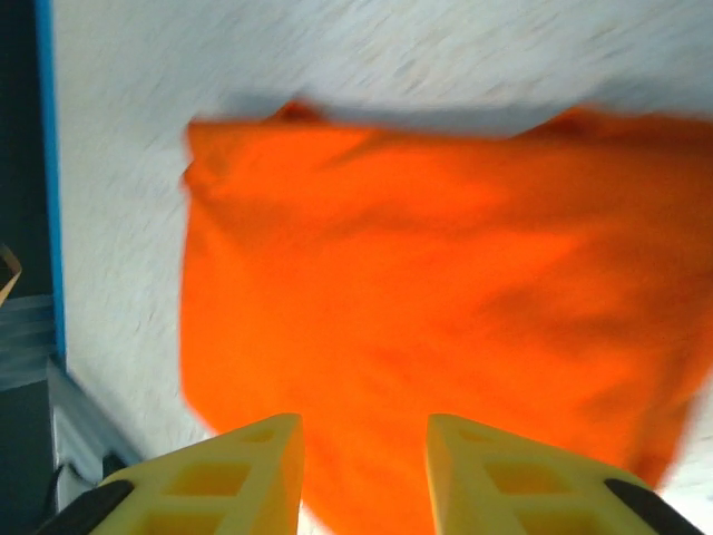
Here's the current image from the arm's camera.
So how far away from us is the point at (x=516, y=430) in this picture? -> 0.164 metres
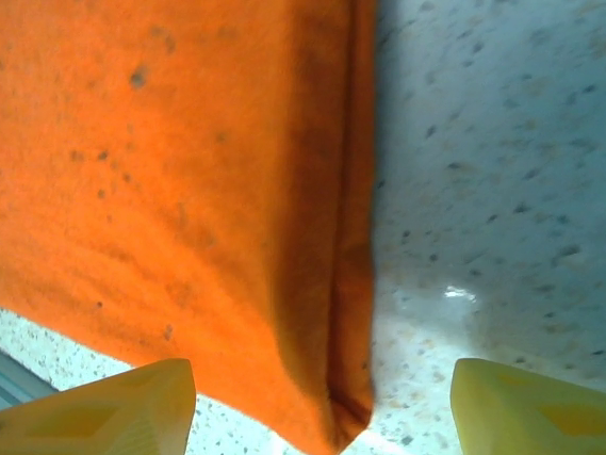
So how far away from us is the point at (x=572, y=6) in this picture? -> 0.072 metres
